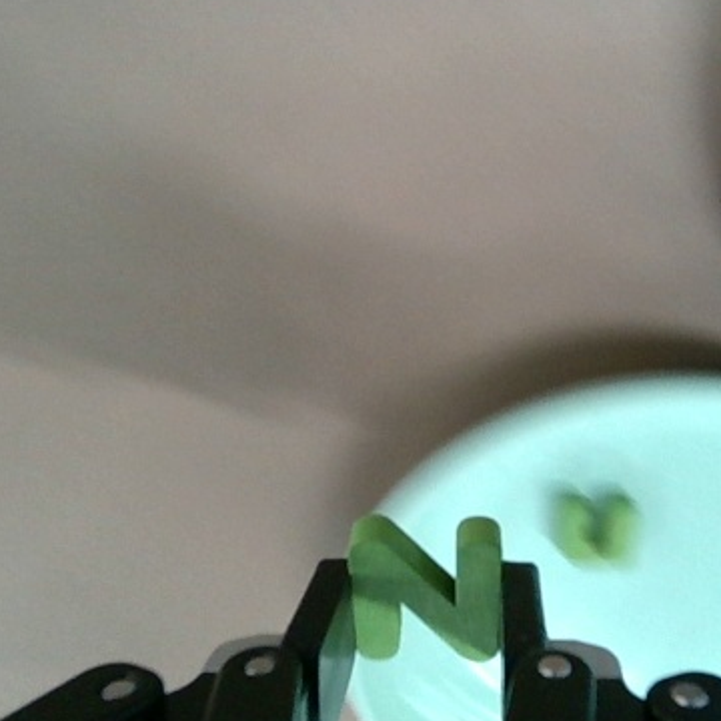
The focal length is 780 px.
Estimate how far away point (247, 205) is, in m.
0.20
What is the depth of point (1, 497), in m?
0.25
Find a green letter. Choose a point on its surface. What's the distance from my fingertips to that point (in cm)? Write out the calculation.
Where the fingertips would meet: pixel (426, 628), depth ≈ 16.4 cm
Green letter: pixel (425, 585), depth ≈ 14.8 cm
Forward = object depth - fingertip depth = 14.8 - 16.4 = -1.6 cm
Right of the fingertips ≈ 0.1 cm
Down from the fingertips ≈ -1.4 cm
Straight-line distance = √(forward² + right² + down²) = √((-1.6)² + 0.1² + (-1.4)²) = 2.1 cm
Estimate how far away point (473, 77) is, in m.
0.18
